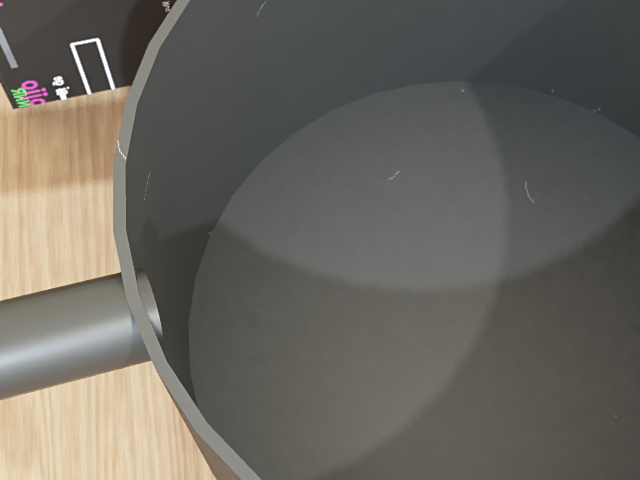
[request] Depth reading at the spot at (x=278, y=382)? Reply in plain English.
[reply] It's 35.9 centimetres away.
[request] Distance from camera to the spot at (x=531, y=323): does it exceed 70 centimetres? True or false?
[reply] False.
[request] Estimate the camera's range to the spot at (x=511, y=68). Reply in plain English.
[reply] Approximately 39.5 centimetres.
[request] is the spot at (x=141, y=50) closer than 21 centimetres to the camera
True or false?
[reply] False.
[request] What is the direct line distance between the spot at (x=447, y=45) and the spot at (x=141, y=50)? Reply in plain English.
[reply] My estimate is 10.6 centimetres.
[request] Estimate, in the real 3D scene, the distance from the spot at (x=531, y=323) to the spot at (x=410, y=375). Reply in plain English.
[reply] 4.4 centimetres or so.
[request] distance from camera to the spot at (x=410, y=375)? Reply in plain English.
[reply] 36.0 centimetres or so.
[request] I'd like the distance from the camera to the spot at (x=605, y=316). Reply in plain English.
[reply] The camera is 36.8 centimetres from the spot at (x=605, y=316).
